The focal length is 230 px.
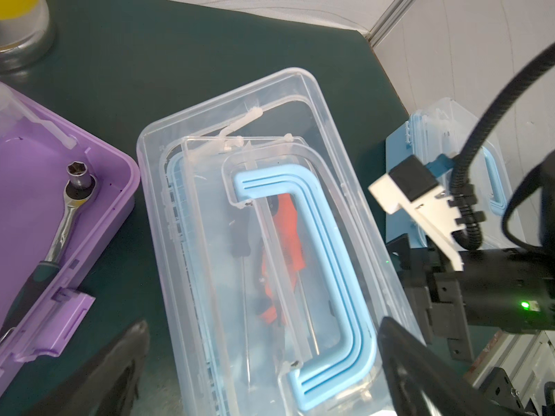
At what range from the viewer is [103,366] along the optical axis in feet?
0.221

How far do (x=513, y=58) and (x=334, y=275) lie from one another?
0.588 meters

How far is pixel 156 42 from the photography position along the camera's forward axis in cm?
33.8

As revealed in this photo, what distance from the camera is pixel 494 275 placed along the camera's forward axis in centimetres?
18.9

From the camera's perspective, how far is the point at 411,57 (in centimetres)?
60.2

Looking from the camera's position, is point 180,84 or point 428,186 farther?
point 180,84

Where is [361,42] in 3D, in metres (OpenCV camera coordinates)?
(0.222, -0.412, 0.621)

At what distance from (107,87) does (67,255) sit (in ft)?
0.659

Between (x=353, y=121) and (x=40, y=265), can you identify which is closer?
(x=40, y=265)

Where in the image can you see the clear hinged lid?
(207,151)

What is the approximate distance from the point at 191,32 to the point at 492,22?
0.574 meters

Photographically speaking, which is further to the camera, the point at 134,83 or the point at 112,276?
the point at 134,83

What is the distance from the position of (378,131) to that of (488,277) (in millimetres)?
388

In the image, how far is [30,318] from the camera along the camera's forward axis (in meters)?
0.147

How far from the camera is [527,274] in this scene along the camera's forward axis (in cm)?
18.3

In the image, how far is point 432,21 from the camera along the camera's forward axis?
0.550 metres

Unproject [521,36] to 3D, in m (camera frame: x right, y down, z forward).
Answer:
(0.445, -0.293, 0.444)

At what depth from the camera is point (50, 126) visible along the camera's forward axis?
0.608ft
